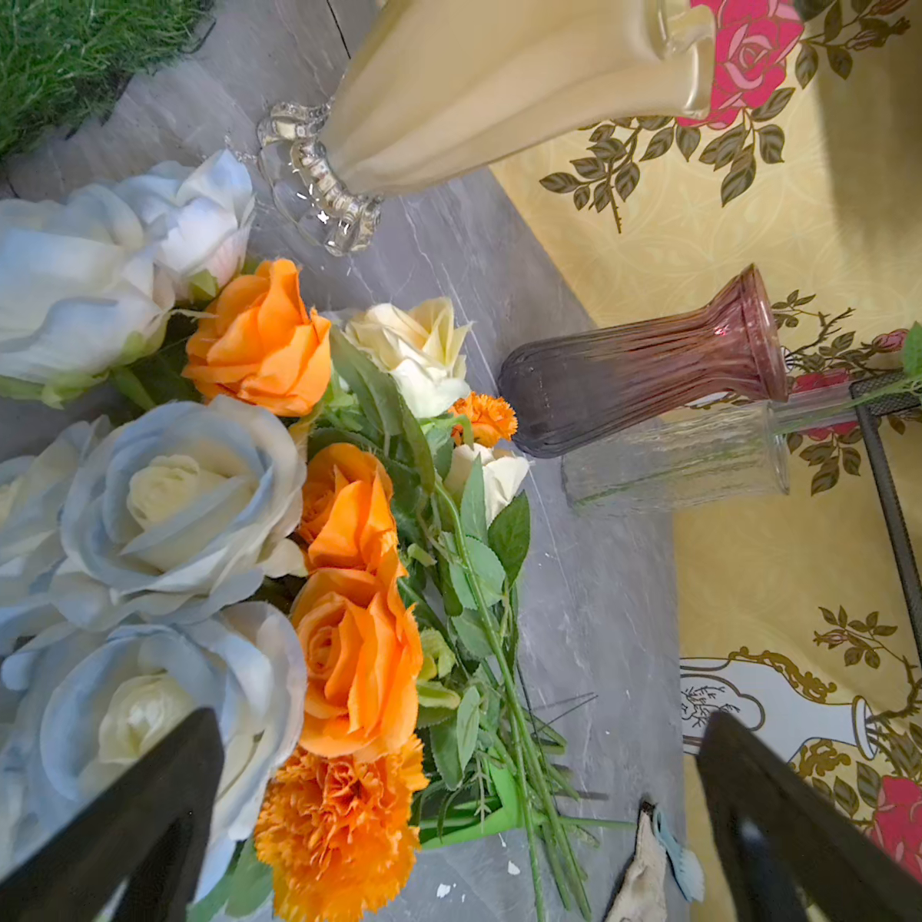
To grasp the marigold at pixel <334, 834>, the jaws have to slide left.
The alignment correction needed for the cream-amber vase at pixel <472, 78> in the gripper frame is 9 mm right and 123 mm up.
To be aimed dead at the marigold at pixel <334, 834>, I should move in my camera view down.
